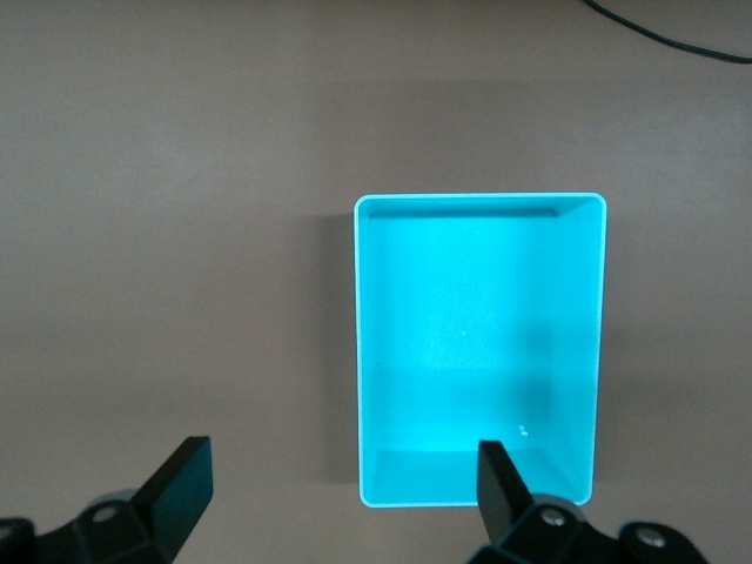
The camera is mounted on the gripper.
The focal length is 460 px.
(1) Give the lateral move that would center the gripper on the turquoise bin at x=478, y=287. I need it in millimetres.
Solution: 133 mm right.
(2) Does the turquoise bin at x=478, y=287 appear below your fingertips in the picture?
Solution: No.
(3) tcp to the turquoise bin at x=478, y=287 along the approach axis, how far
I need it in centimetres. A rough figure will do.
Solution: 38 cm.
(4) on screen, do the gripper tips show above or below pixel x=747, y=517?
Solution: Above.
